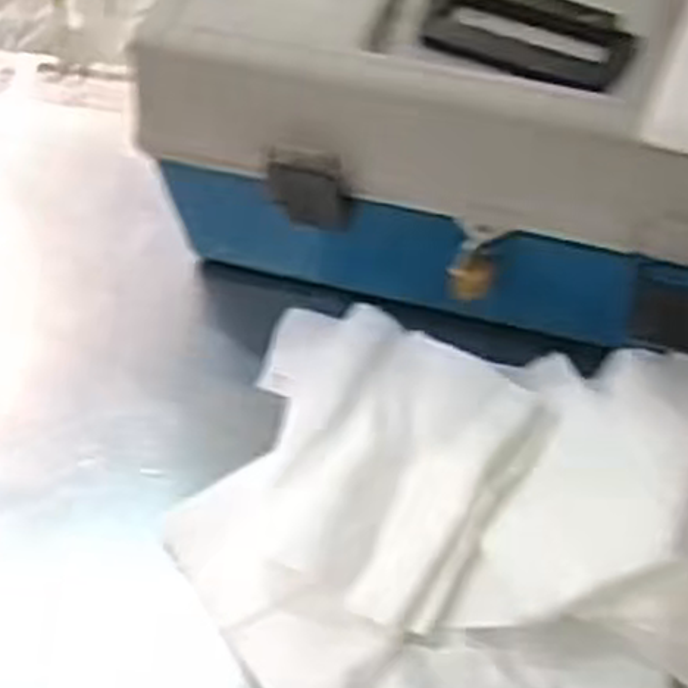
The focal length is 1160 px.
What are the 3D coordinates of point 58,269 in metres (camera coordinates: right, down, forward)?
(-0.194, -0.050, 0.801)

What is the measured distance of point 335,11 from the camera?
615 millimetres

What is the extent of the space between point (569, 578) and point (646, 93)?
0.790ft

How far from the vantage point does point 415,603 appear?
1.880 feet

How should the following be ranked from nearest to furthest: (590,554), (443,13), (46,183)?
(590,554), (443,13), (46,183)

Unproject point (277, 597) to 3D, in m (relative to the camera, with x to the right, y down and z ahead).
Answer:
(-0.033, 0.127, 0.584)

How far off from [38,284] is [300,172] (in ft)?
0.866

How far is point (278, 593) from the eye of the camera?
1.916ft

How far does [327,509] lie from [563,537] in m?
0.120

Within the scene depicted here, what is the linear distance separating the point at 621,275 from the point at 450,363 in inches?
4.10

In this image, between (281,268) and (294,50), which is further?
(281,268)

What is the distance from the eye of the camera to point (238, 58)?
0.601m

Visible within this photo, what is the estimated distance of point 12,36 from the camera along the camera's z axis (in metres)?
1.392

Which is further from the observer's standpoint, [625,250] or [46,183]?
[46,183]

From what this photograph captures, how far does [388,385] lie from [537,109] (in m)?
0.165

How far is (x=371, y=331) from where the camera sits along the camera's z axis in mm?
636

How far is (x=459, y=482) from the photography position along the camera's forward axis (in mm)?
599

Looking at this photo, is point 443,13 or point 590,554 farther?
point 443,13

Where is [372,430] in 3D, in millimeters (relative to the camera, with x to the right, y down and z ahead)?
(15, 45, 605)

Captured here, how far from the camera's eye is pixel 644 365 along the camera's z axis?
630 millimetres

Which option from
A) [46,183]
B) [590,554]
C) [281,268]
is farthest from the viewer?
[46,183]

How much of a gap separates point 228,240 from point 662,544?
0.318 meters

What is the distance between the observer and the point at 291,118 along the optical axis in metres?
0.620
